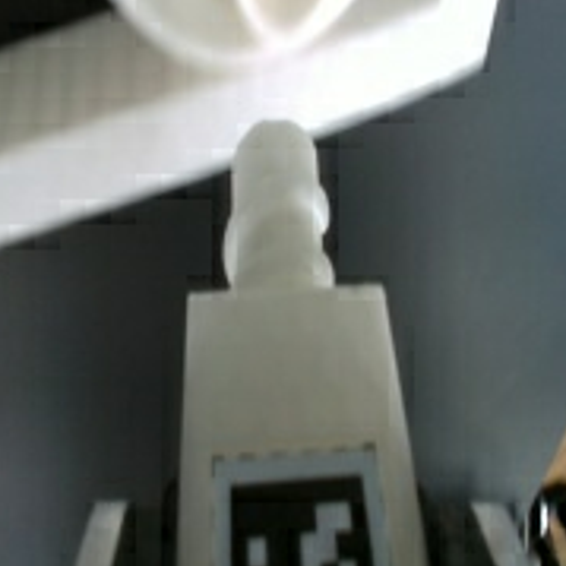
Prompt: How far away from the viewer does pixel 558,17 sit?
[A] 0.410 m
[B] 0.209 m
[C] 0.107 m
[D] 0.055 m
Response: [B] 0.209 m

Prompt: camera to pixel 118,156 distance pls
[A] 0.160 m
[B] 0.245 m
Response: [A] 0.160 m

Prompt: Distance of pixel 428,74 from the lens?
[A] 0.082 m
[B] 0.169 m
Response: [B] 0.169 m

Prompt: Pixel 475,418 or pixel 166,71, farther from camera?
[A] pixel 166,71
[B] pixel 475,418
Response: [B] pixel 475,418

